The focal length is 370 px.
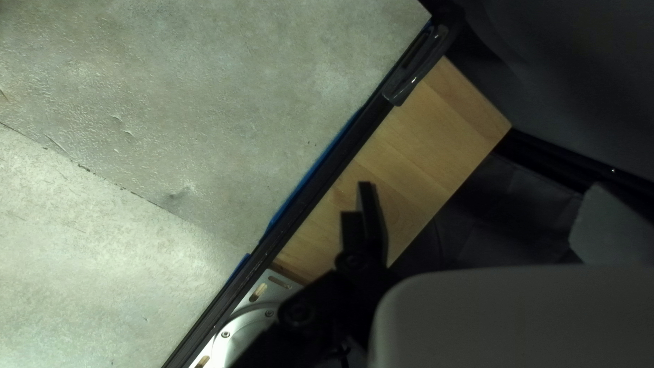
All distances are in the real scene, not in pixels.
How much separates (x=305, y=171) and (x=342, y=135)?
0.053 meters

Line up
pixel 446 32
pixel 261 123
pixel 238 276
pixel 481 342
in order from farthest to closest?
pixel 238 276 → pixel 261 123 → pixel 446 32 → pixel 481 342

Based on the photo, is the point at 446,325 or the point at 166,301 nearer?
the point at 446,325

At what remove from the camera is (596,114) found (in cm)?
31.5

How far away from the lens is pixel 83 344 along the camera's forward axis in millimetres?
407

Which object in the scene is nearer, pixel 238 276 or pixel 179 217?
pixel 179 217

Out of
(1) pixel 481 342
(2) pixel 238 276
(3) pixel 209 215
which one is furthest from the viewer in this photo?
(2) pixel 238 276

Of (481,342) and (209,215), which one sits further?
(209,215)

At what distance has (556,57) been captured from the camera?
291mm

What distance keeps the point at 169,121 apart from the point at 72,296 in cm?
21.7

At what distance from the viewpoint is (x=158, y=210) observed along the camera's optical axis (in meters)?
0.366

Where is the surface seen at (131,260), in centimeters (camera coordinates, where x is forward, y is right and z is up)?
(38.1, -20.3, -7.9)

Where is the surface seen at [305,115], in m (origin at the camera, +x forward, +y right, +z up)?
(0.361, -0.021, 0.068)

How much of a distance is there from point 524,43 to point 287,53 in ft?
0.665

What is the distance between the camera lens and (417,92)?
37.9cm

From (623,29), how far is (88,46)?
39.3 cm

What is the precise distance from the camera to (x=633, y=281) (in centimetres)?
7.8

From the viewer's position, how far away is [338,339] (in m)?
0.105

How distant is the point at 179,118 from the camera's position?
0.338m

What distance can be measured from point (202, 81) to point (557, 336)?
1.078 ft

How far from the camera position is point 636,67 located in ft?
0.816

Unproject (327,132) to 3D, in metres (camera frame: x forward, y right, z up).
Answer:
(0.371, 0.000, 0.053)

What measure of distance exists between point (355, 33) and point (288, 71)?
0.072 meters
